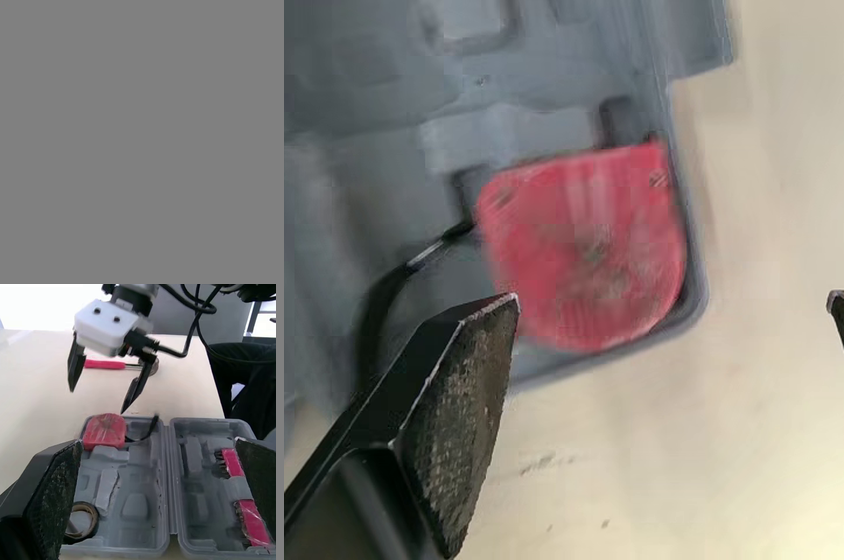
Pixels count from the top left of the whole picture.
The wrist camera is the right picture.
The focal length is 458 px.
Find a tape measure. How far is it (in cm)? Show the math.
Pixel: (590, 262)
Edges: (565, 156), (604, 348)
Apparent size = sqrt((604 - 565)**2 + (348 - 156)**2) = 196 px
Real size ~ 6.0 cm
Distance from the camera = focal length * real size / apparent size = 458 * 6.0 / 196 = 14.0 cm
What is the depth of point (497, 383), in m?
0.086
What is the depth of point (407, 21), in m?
0.134
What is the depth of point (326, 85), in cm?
12.8
